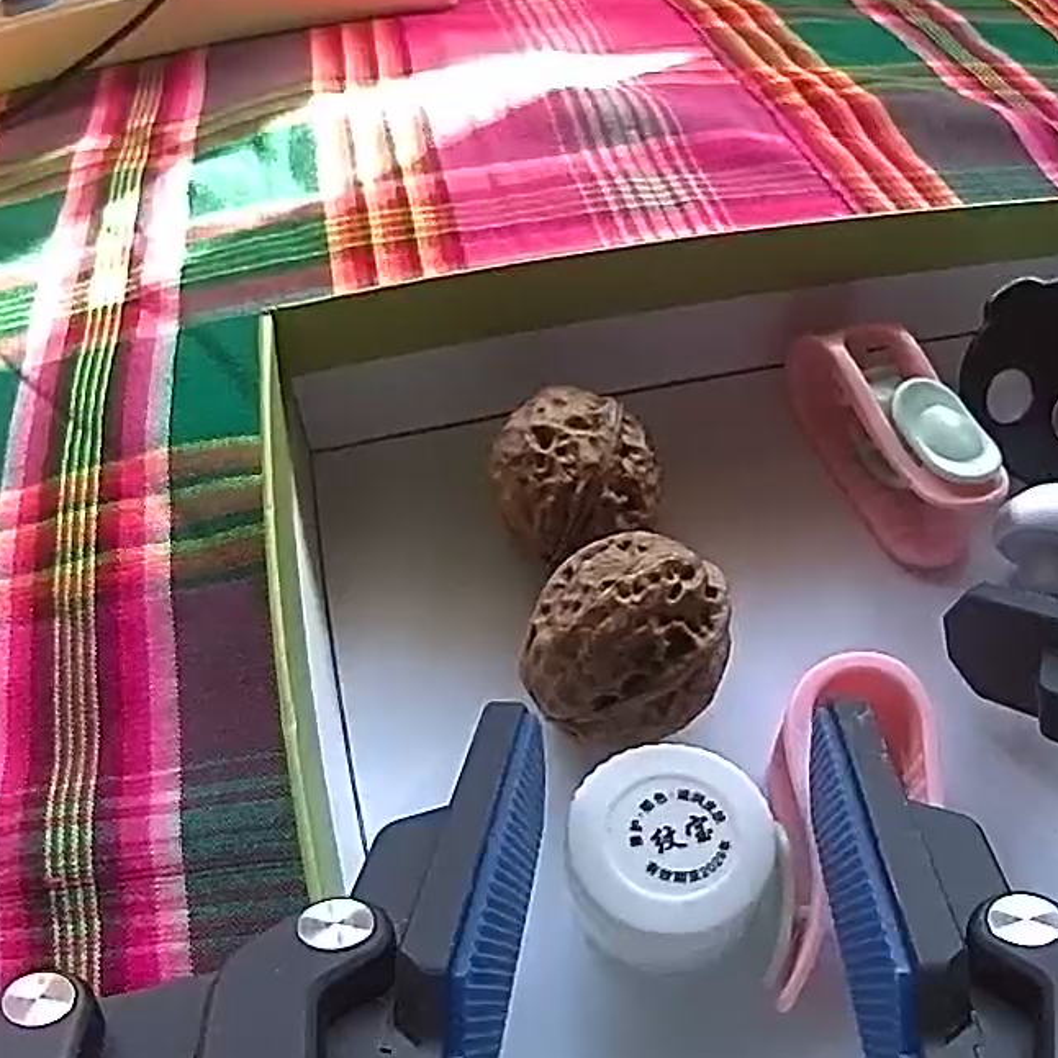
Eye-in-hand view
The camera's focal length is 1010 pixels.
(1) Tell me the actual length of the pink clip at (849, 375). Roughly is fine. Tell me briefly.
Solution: Roughly 0.05 metres at its longest.
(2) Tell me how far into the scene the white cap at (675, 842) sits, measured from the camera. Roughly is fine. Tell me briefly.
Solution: Approximately 0.12 metres.
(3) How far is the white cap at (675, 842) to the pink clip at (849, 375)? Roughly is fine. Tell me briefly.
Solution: Around 0.09 metres.
